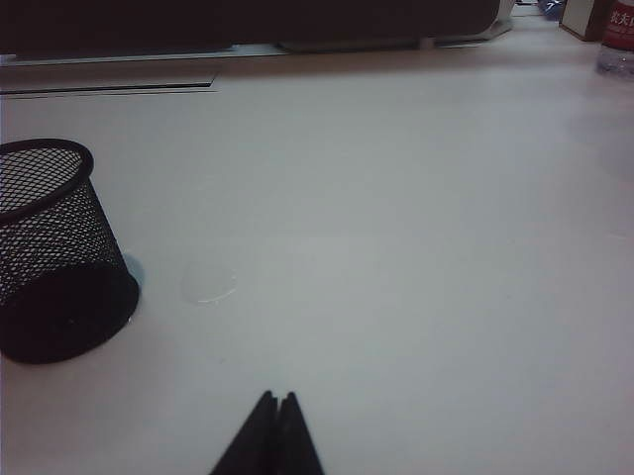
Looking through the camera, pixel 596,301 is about 284mm away.
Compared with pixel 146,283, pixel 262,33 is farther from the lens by 401mm.
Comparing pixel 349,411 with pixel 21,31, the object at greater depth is pixel 21,31.
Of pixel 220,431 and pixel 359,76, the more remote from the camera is pixel 359,76.
